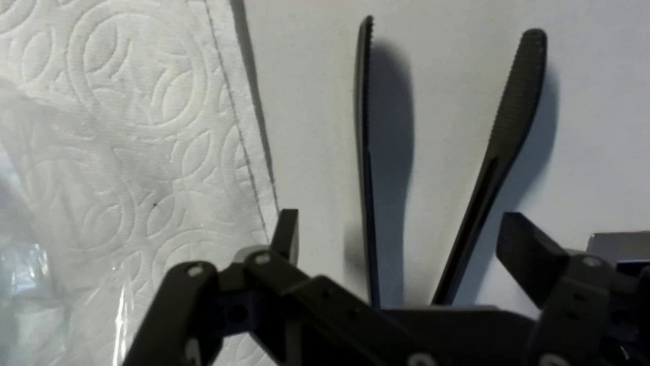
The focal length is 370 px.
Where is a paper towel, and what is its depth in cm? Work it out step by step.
Position in the image: (134, 148)
Opposite edges: (24, 191), (259, 135)
Apparent span = √((259 - 24)² + (191 - 135)²) = 242 px
Physical span ≈ 11.5 cm
Distance from the camera = focal length × physical span / apparent span = 370 × 11.5 / 242 = 17.6 cm
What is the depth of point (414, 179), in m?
0.19
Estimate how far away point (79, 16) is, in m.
0.15
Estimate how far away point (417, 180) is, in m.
0.19
